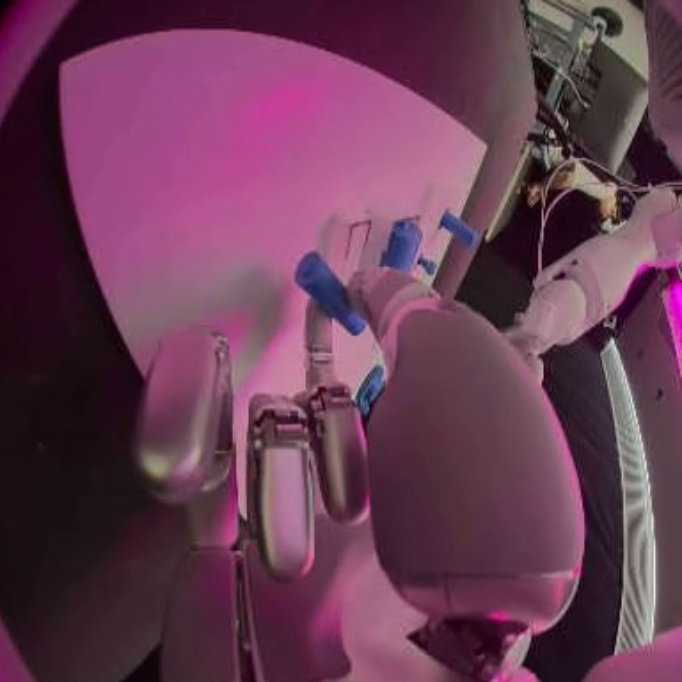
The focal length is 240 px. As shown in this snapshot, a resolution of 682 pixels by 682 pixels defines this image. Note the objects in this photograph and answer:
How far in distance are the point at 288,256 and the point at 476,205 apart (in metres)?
0.392

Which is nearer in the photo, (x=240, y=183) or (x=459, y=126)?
(x=240, y=183)

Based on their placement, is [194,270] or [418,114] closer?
[194,270]

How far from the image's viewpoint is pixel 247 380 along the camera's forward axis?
142mm

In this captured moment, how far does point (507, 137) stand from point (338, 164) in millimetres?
414

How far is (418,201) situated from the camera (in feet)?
0.630

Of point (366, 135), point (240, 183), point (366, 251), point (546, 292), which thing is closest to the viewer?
point (240, 183)

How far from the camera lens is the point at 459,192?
0.258 meters

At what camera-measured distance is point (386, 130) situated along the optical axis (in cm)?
12.2

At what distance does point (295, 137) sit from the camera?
0.088 metres

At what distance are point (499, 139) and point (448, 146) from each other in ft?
0.733

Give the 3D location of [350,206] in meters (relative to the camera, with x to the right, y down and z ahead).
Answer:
(0.005, -0.065, 0.137)

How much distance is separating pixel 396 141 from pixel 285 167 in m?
0.083

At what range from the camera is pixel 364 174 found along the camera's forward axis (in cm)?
13.0

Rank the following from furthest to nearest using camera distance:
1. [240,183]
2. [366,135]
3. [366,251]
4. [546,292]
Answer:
[546,292], [366,251], [366,135], [240,183]

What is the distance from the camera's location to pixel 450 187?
0.228m

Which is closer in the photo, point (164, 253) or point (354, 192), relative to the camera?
point (164, 253)

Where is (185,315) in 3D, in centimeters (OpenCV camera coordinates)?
(-6.5, -1.0, 9.0)

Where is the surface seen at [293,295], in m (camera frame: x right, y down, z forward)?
(-0.028, -0.021, 0.139)

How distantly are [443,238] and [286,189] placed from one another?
26.0 centimetres

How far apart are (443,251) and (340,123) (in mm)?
285

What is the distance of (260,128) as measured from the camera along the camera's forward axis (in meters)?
0.076

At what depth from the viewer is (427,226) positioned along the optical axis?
0.233 m
